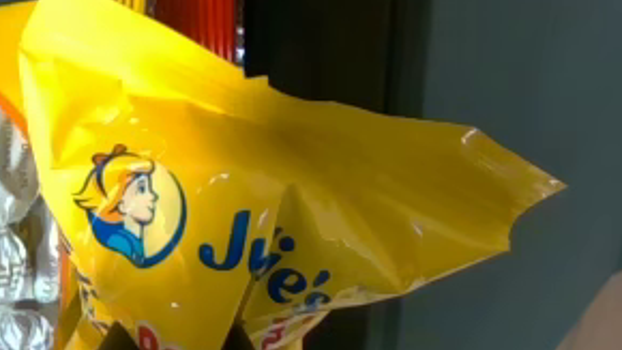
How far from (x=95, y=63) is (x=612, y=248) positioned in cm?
27.2

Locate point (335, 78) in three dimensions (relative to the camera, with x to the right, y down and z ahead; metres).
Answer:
(0.004, -0.017, 0.126)

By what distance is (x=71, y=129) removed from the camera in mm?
80

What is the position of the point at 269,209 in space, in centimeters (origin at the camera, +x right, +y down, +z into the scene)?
(-0.5, 0.4, 7.8)

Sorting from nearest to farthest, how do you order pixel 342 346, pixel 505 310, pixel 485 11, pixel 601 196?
pixel 485 11 < pixel 342 346 < pixel 505 310 < pixel 601 196

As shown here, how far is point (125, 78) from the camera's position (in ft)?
0.261

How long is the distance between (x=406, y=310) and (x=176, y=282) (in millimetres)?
82

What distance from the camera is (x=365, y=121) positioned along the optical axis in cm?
8.6

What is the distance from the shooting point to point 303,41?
132 millimetres

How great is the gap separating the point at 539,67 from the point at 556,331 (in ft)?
0.496

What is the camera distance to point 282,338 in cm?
9.2

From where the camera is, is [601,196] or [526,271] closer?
[526,271]

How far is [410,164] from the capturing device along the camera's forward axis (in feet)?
0.289

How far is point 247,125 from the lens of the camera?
8.3 cm

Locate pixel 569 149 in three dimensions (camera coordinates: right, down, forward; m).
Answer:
(0.066, -0.008, 0.201)

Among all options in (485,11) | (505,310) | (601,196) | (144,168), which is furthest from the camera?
(601,196)

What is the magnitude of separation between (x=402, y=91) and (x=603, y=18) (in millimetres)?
89

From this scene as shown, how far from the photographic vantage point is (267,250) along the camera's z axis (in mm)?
79

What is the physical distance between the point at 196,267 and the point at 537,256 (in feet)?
0.526

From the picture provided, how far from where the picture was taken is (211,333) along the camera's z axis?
78 millimetres
